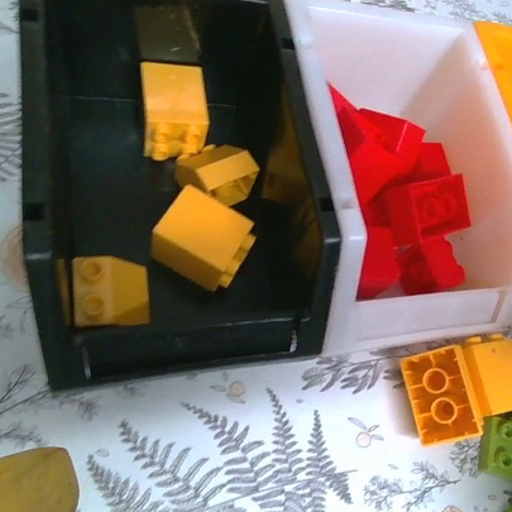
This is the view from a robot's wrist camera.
Suppose the orange lego @ (175, 103) and the white container @ (416, 67) traded containers that were each made to measure. Which would end up not fitting, the orange lego @ (175, 103) or the white container @ (416, 67)?
Answer:
The white container.
A tally swapped the sizes of the two items. Which item, the white container @ (416, 67) or the orange lego @ (175, 103), did it record as the large one?
Answer:
The orange lego.
